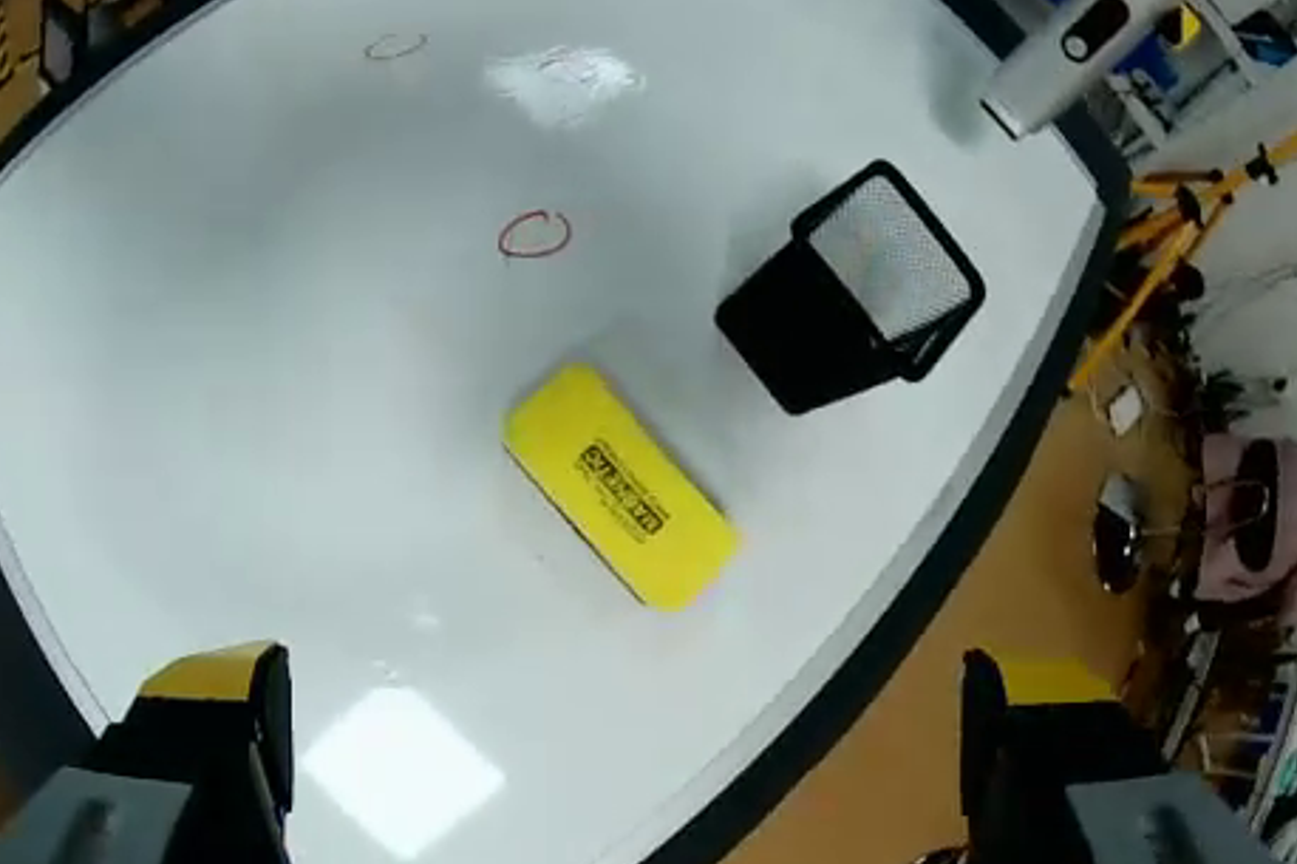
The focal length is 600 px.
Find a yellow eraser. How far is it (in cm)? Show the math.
Position in the image: (576, 440)
Opposite edges: (536, 394), (706, 587)
Span in pixels = √((706 - 536)² + (587 - 394)²) = 257 px
Actual span ≈ 11.1 cm
Depth = focal length · actual span / span in pixels = 600 · 11.1 / 257 = 25.9 cm
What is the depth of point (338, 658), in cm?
22.8
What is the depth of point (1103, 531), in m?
1.36
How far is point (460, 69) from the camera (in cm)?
30.8
